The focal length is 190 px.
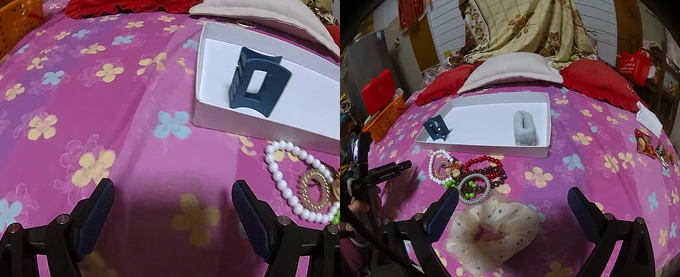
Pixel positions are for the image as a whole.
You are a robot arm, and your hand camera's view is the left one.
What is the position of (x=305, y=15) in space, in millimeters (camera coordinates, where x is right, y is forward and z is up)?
(337, 300, 306)

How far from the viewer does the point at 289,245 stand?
0.05 meters

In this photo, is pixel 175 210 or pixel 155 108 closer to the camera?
pixel 175 210

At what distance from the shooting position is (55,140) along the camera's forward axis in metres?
0.16

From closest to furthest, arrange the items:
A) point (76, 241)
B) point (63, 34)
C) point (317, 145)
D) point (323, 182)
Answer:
point (76, 241) < point (323, 182) < point (317, 145) < point (63, 34)

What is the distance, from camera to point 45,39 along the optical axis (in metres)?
0.30

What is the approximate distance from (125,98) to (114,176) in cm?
9.1

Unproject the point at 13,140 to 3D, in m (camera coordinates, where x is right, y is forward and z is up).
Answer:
(-0.182, 0.160, -0.003)

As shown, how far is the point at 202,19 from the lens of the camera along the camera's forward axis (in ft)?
1.13

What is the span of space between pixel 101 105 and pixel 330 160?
27.7 cm

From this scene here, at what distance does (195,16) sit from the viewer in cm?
35.9

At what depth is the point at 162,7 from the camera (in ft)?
1.22

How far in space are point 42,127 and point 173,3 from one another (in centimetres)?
40.5

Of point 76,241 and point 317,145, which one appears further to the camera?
point 317,145

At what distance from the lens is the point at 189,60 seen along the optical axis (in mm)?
239

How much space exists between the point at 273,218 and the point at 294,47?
0.33m

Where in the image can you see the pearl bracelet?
(290,178)

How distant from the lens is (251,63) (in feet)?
0.48
